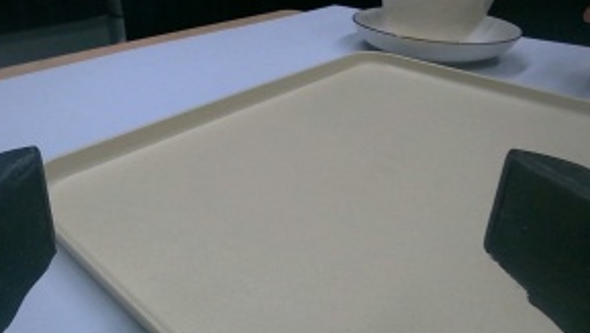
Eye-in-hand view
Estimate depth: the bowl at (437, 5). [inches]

19.2 inches.

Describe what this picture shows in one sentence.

An empty cream tray lies on a pale surface between two dark gripper fingers, with a cream cup or bowl on a dark-rimmed white saucer behind it.

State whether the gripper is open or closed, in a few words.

It is open.

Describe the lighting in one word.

Dim

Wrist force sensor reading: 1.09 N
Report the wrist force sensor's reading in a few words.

1.09 N

